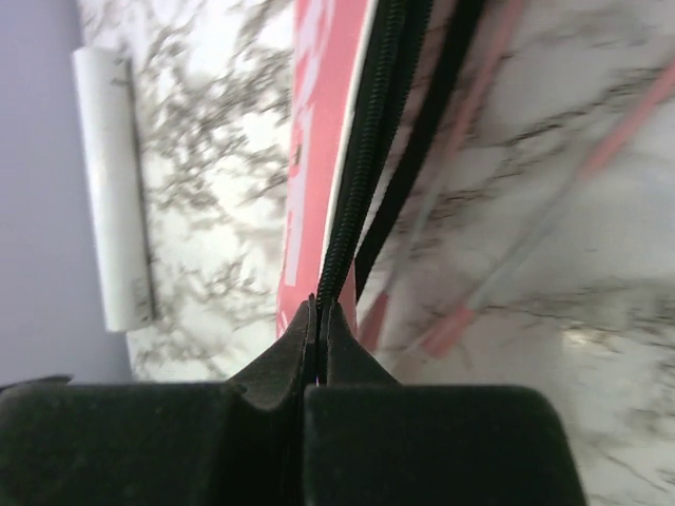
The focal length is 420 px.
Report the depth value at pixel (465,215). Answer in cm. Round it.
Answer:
About 28 centimetres.
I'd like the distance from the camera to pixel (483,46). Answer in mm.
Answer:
About 254 millimetres.
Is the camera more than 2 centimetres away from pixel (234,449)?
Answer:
Yes.
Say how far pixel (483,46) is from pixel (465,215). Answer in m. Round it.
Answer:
About 0.11 metres.
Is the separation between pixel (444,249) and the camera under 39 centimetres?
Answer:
Yes.
